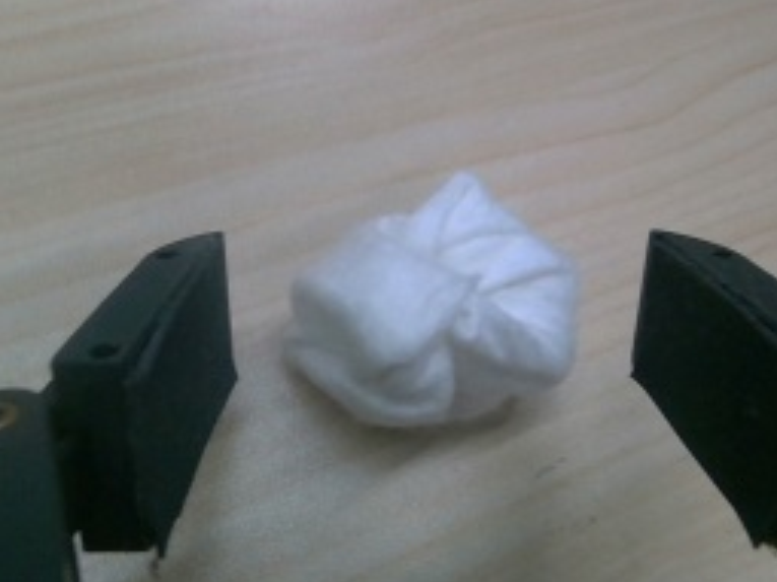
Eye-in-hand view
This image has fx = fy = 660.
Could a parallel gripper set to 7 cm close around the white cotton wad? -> yes
